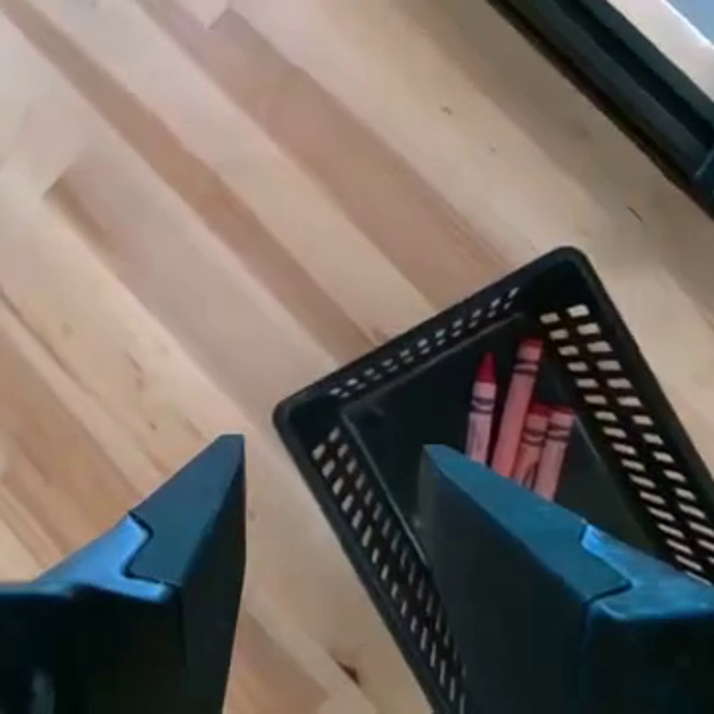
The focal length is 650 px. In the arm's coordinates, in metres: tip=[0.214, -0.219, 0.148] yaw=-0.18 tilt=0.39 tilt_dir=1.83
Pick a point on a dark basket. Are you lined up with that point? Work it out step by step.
Dark basket: at (359, 423)
Where the gripper would land: (378, 398)
Error right in the picture ≈ -0.008 m
Error up in the picture ≈ -0.011 m
Picture right, in the arm's axes = (cos(yaw), sin(yaw)) = (cos(-0.18), sin(-0.18)) = (0.984, -0.179)
Picture up, in the arm's axes = (-sin(yaw), cos(yaw)) = (0.179, 0.984)
Move = error right × picture right + error up × picture up = -0.008 × (0.984, -0.179) + (-0.011) × (0.179, 0.984) = (-0.010, -0.009) m
Target = tip + move = (0.214, -0.219) + (-0.010, -0.009) = (0.204, -0.228) m
Length of the move = √((-0.010)² + (-0.009)²) = 0.013 m
Lined up (within 0.02 m)? 0.013 < 0.02, so yes
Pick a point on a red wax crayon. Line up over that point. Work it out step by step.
Red wax crayon: at (562, 415)
Where the gripper would land: (378, 398)
Error right in the picture ≈ 0.070 m
Error up in the picture ≈ -0.006 m
Picture right, in the arm's axes = (cos(yaw), sin(yaw)) = (cos(-0.18), sin(-0.18)) = (0.984, -0.179)
Picture up, in the arm's axes = (-sin(yaw), cos(yaw)) = (0.179, 0.984)
Move = error right × picture right + error up × picture up = 0.070 × (0.984, -0.179) + (-0.006) × (0.179, 0.984) = (0.068, -0.018) m
Target = tip + move = (0.214, -0.219) + (0.068, -0.018) = (0.282, -0.237) m
Length of the move = √(0.068² + (-0.018)²) = 0.070 m
Lined up to begin with (within 0.02 m)? 0.070 ≥ 0.02, so no
